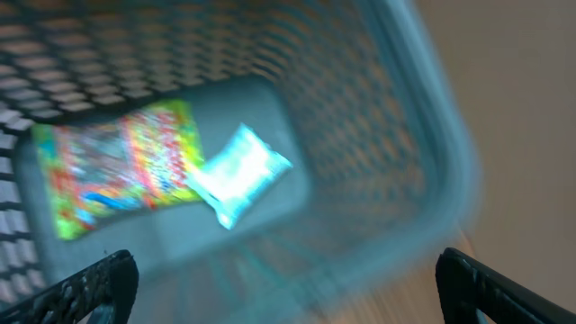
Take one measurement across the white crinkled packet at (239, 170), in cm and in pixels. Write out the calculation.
Actual size ≈ 12.1 cm
Edges: (208, 203), (265, 144)
Apparent size = √((265 − 208)² + (203 − 144)²) = 82 px
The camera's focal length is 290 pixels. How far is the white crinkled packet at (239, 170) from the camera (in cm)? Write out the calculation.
Distance from the camera = focal length × actual size / apparent size = 290 × 12.1 / 82 = 42.8 cm
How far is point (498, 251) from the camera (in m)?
0.532
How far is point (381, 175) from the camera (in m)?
0.309
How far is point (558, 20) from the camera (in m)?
0.355
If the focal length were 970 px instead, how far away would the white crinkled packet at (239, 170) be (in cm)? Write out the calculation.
Distance from the camera = focal length × actual size / apparent size = 970 × 12.1 / 82 = 143.1 cm
